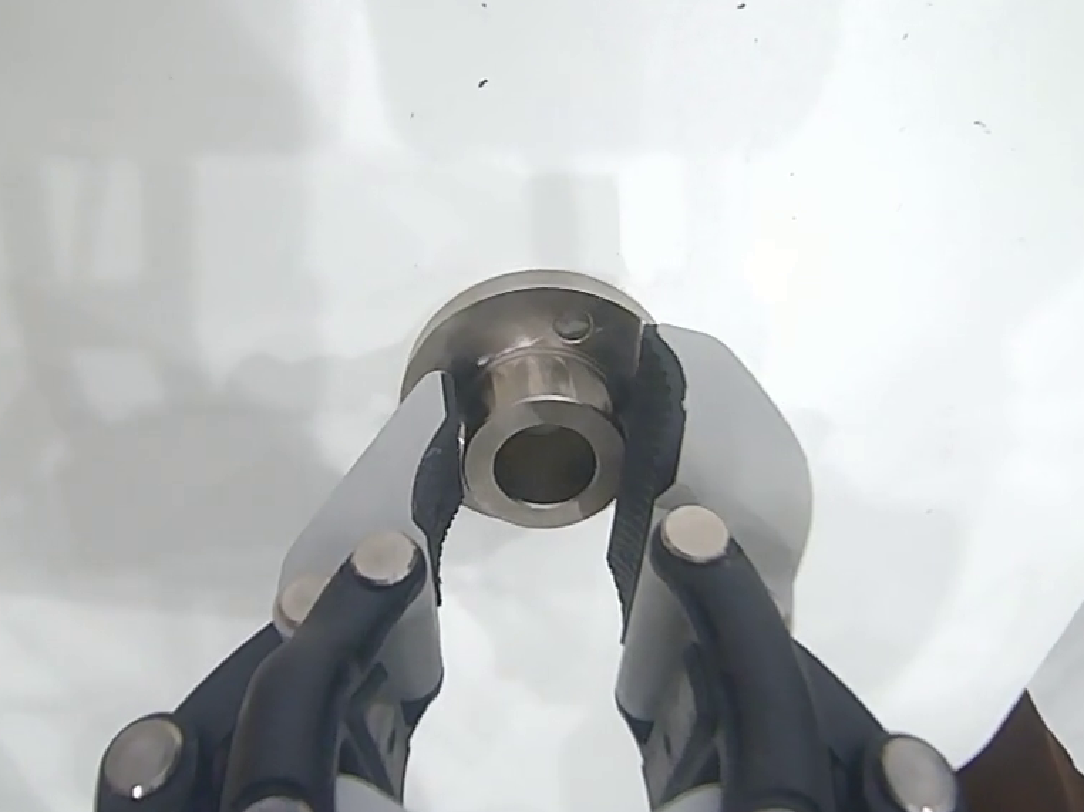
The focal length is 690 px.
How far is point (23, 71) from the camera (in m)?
0.106
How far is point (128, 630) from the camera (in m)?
0.176
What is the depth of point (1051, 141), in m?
0.113
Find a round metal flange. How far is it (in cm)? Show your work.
Pixel: (535, 354)
Edge pixels: (494, 516), (540, 271)
Size in the image = √((540 − 494)² + (516 − 271)²) = 249 px
Physical size ≈ 4.4 cm
Depth = focal length × physical size / size in the image = 690 × 4.4 / 249 = 12.2 cm
